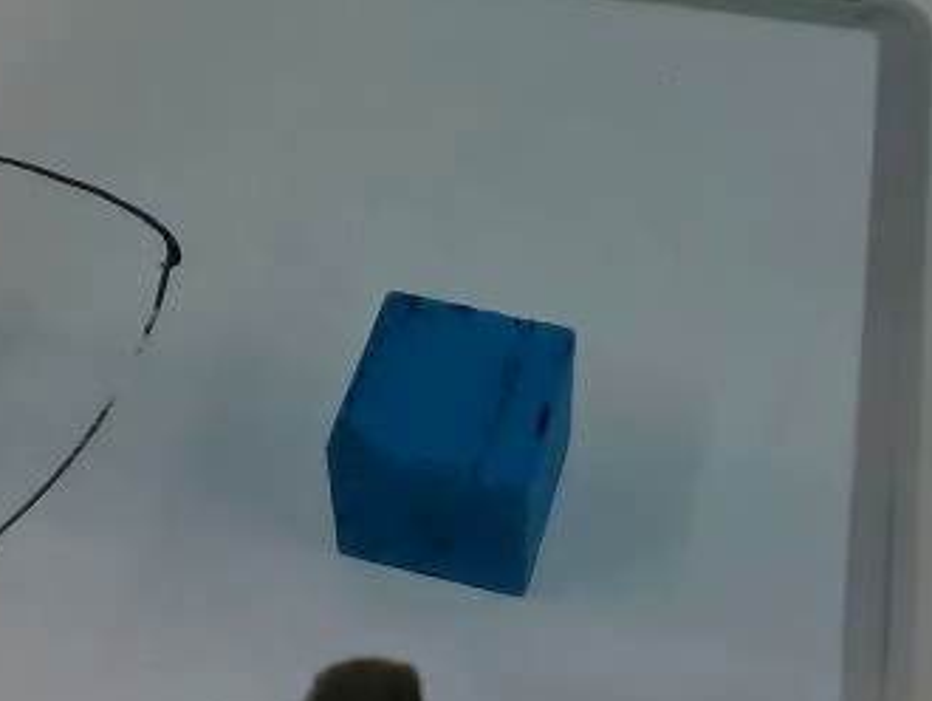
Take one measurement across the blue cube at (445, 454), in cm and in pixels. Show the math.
Physical size ≈ 6.5 cm
Endpoints: (418, 571), (480, 312)
Size in pixels = sqrt((480 - 418)^2 + (571 - 312)^2) = 266 px
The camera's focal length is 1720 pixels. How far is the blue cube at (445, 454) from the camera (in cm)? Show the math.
Depth = focal length * physical size / size in pixels = 1720 * 6.5 / 266 = 42.0 cm
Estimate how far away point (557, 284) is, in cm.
48.8
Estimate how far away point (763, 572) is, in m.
0.427
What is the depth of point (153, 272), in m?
0.492
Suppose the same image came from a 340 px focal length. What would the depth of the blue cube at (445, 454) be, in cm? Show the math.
Depth = focal length * physical size / size in pixels = 340 * 6.5 / 266 = 8.3 cm
